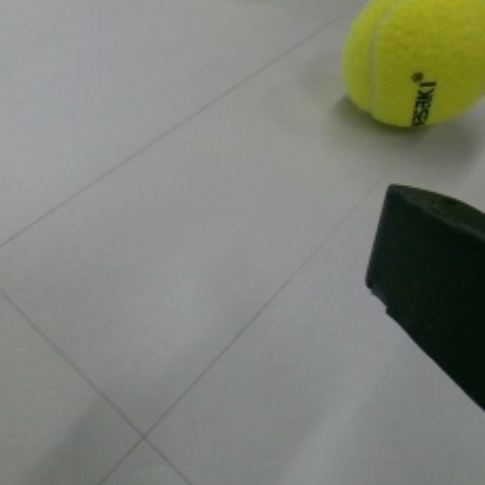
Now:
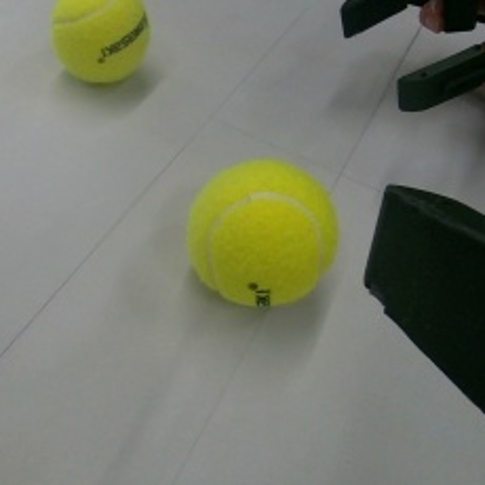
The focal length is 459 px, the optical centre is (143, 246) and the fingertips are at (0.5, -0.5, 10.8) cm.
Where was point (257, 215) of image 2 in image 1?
out of view
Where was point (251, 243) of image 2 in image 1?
[425, 25]
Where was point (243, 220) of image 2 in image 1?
[417, 4]
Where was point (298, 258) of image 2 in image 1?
[473, 42]
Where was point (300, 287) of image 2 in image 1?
[468, 84]
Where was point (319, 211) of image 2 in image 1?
out of view
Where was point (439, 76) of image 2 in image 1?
out of view
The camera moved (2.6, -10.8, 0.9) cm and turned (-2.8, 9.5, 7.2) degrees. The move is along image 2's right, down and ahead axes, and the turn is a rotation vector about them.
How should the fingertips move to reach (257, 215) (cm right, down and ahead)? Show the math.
In image 1: out of view, so can't triangulate
Estimated depth ~ 18.2 cm
Right of the camera = (x - centre x) * depth / focal length = (257 - 143) * 18.2 / 459 = 4.5 cm
Down from the camera = (y - centre y) * depth / focal length = (215 - 246) * 18.2 / 459 = -1.2 cm
From the fingertips = (right, down, depth) - fingertips = (4.5, -1.2, 18.2) - (0.5, -0.5, 10.8) = (4.0, -0.7, 7.4) cm
Between the fingers? no
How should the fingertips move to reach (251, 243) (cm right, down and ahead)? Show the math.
In image 1: (425, 25)
Lens distortion: small
With the camera's turn undone = (425, 25) rotated by (2.8, -9.5, -7.2) degrees = (306, -12)
Disparity in y = -12 - 243 = -255 px
Pixels from centre = -12 - 246 = -258 px
Depth = (focal length * move down - pixels from centre * move ahead) / disparity = (459 * (-10.8) - (-258) * 0.9) / (-255) = (-4957.2 - (-232.2)) / (-255) = -4725 / (-255) = 18.5 cm
Right of the camera = (x - centre x) * depth / focal length = (251 - 143) * 18.5 / 459 = 4.4 cm
Down from the camera = (y - centre y) * depth / focal length = (243 - 246) * 18.5 / 459 = -0.1 cm
From the fingertips = (right, down, depth) - fingertips = (4.4, -0.1, 18.5) - (0.5, -0.5, 10.8) = (3.9, 0.4, 7.7) cm
Between the fingers? no
